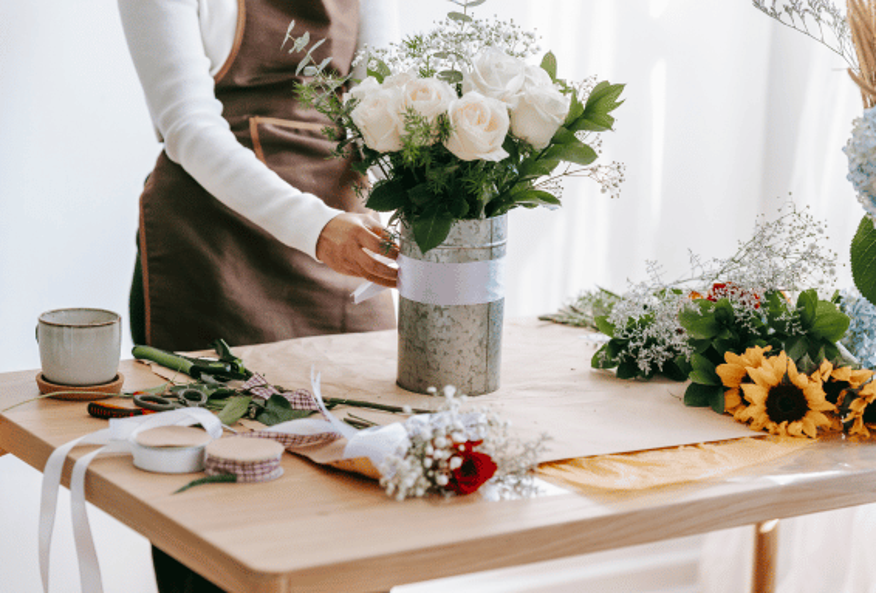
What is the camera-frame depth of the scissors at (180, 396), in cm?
232.0
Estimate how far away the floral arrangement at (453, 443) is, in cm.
213.9
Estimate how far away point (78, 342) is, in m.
2.347
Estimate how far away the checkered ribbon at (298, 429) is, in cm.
232.7
